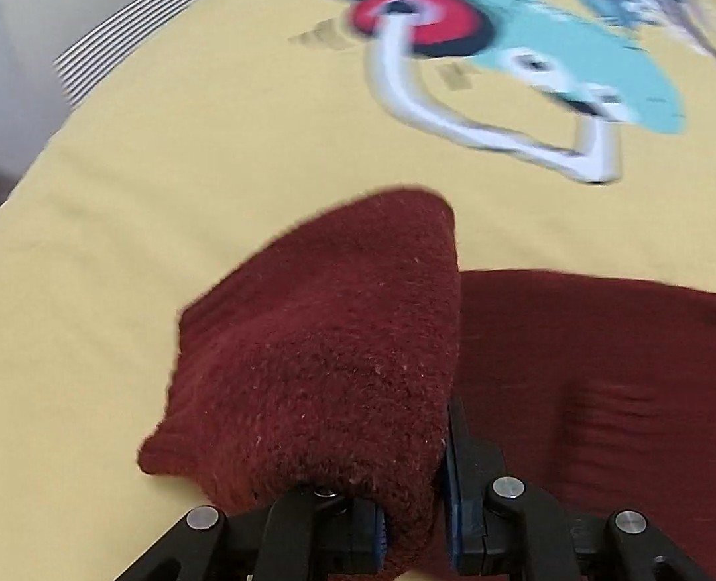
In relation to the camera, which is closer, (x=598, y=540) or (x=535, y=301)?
(x=598, y=540)

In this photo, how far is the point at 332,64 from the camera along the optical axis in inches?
14.69

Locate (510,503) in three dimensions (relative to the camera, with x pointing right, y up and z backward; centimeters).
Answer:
(2.7, -4.0, -6.5)

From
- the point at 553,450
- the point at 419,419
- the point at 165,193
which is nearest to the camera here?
the point at 419,419

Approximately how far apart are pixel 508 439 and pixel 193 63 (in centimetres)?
46.8

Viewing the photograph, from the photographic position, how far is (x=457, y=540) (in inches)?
2.45

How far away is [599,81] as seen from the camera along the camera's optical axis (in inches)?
15.68

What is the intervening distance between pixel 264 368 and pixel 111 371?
0.671 feet

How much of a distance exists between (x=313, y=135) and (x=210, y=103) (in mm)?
120

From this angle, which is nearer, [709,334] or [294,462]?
[294,462]

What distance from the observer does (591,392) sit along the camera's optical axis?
0.215m

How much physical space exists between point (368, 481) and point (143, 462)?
0.606 ft

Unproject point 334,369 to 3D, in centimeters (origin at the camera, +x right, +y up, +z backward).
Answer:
(-0.5, -1.6, -8.4)

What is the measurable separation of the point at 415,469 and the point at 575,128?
1.278 ft

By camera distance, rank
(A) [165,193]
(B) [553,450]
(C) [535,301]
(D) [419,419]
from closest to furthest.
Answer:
(D) [419,419] < (B) [553,450] < (C) [535,301] < (A) [165,193]

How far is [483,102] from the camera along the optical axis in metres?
0.350

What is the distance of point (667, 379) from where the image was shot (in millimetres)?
217

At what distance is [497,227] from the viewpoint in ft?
0.923

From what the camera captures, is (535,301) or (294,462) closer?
(294,462)

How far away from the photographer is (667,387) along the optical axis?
21.6cm

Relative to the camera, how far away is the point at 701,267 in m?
0.273

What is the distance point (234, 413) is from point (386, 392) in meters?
0.035

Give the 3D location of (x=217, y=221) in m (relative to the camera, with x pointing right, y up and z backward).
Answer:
(-0.103, 0.049, -0.281)
